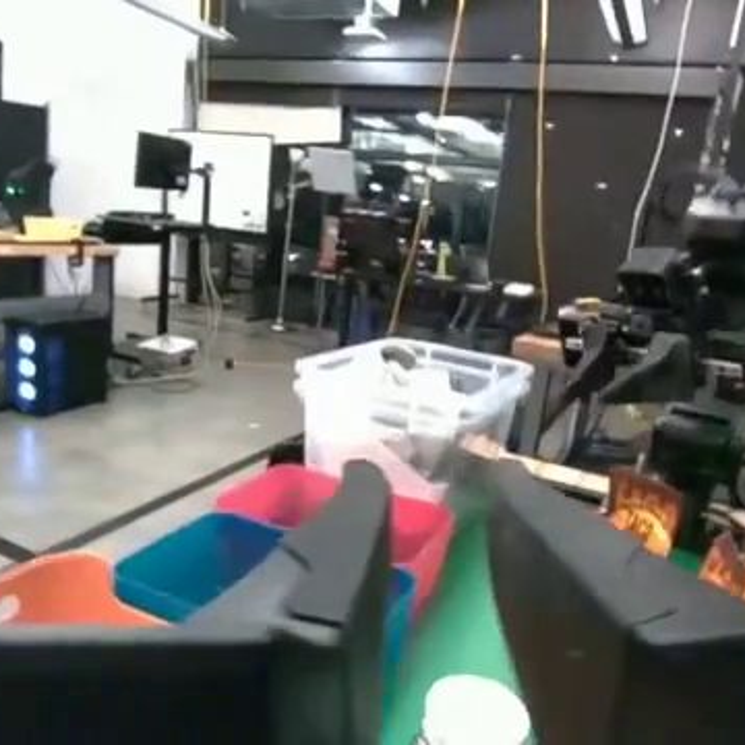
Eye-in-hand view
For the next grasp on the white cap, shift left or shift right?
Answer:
right
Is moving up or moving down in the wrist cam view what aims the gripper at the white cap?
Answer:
down
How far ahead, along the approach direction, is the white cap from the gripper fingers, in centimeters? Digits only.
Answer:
13.4
